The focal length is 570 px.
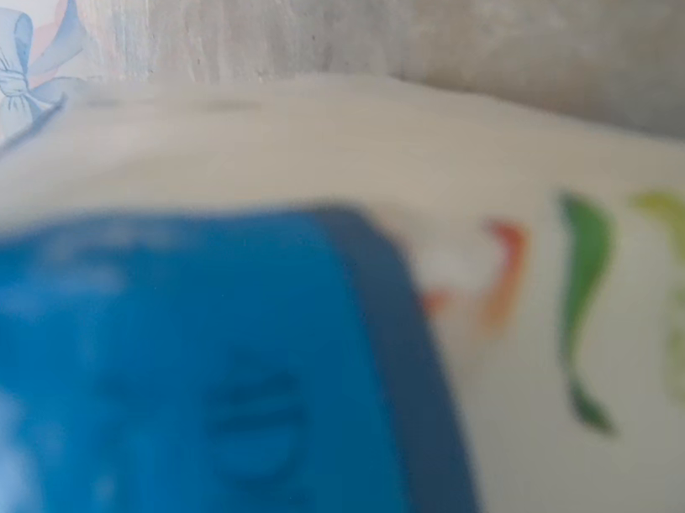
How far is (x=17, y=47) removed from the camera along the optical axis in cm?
64.3

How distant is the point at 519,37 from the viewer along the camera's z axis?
0.289 feet

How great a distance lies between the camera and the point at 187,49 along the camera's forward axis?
251 mm

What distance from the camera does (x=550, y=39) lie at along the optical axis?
0.083m

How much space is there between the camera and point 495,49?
0.093 m
